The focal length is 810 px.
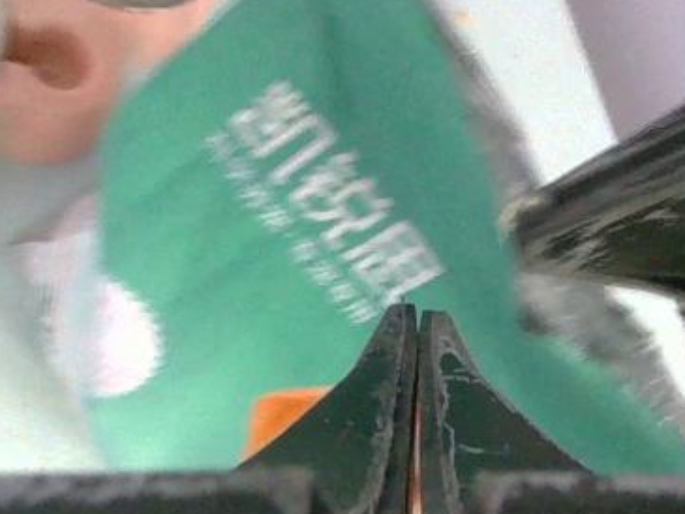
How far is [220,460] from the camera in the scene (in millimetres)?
260

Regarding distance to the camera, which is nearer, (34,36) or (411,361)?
(411,361)

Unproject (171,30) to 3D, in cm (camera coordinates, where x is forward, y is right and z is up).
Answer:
(48.5, -10.0, 13.4)

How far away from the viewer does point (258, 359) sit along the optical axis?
0.774 feet

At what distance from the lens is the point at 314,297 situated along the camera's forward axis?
217mm

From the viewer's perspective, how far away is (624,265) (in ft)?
0.525

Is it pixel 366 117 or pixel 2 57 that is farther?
pixel 2 57

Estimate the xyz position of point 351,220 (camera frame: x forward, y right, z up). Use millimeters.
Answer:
(201, 3, 9)

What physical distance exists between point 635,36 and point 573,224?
0.741 m

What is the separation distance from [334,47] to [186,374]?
11.5 centimetres

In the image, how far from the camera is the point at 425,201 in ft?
0.613

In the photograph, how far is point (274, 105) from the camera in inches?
7.78

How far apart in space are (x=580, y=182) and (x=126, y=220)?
0.439 ft

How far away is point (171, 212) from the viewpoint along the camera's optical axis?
227 millimetres

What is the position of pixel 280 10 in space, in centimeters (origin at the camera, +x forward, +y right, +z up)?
(18.7, -1.4, 5.7)

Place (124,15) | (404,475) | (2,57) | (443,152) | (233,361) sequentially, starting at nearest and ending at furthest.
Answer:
(404,475) → (443,152) → (233,361) → (2,57) → (124,15)

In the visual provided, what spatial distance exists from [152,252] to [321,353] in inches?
2.21

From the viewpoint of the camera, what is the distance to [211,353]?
0.794ft

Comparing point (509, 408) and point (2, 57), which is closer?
point (509, 408)

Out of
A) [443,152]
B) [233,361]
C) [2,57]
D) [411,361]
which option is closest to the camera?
[411,361]

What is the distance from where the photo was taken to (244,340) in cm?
23.5

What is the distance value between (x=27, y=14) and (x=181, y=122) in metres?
0.248

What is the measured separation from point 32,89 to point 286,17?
0.868 ft
